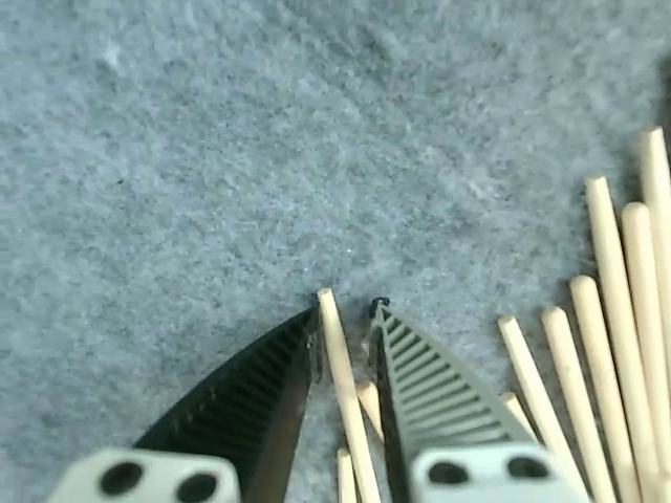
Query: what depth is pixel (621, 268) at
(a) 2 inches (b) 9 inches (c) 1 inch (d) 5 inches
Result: (d) 5 inches
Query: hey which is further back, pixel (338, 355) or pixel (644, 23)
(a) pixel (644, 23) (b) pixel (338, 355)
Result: (b) pixel (338, 355)
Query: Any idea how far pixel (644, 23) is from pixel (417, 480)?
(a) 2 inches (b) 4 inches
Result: (b) 4 inches
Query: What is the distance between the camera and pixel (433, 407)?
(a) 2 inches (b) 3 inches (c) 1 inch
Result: (b) 3 inches
